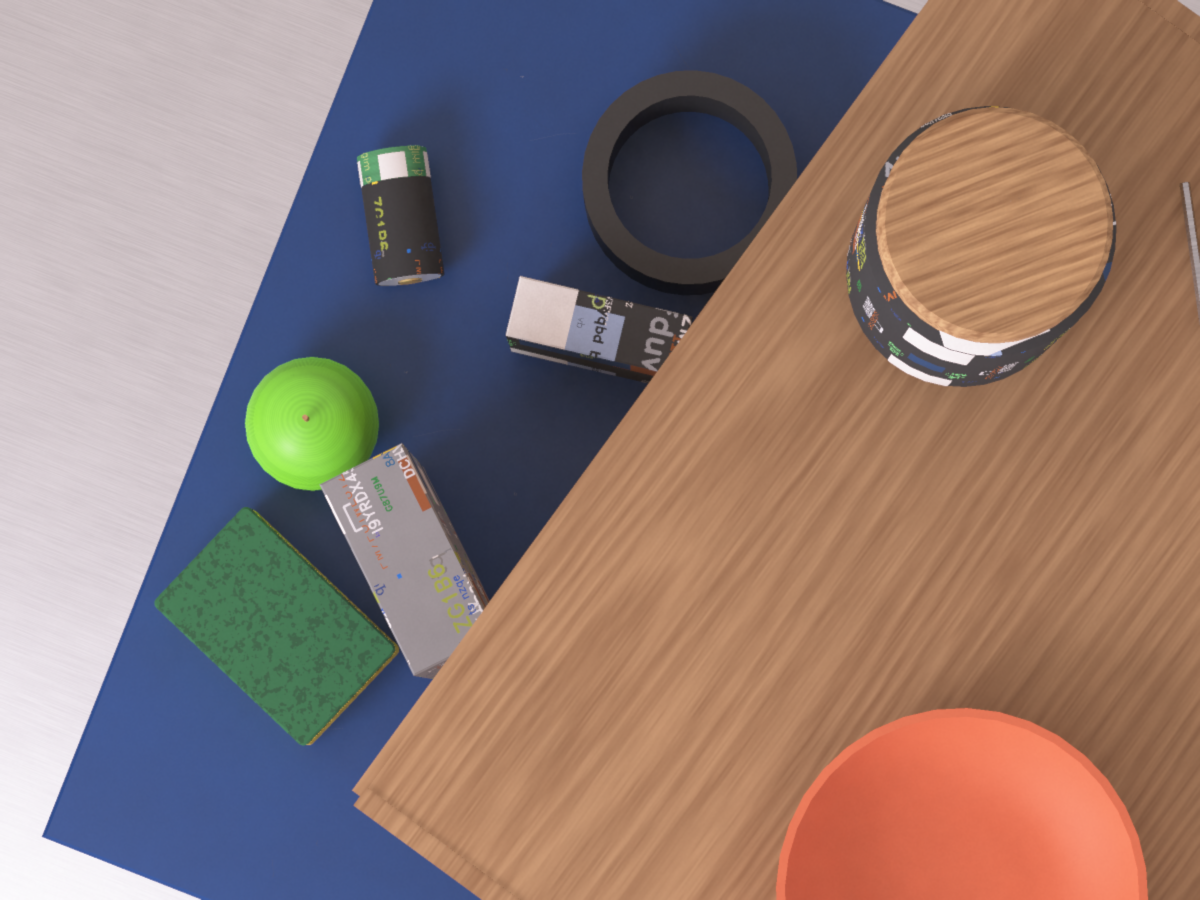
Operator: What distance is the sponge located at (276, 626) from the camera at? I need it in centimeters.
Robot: 178
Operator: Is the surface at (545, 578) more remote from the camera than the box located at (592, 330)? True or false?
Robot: False.
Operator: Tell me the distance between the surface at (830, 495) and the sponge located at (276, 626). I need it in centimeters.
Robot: 49
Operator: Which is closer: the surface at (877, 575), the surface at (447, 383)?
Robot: surface at (877, 575)
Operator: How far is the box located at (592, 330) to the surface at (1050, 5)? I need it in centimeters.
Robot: 42
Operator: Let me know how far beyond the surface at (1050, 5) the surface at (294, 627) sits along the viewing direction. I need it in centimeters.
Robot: 41
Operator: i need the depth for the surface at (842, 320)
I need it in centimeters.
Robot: 136
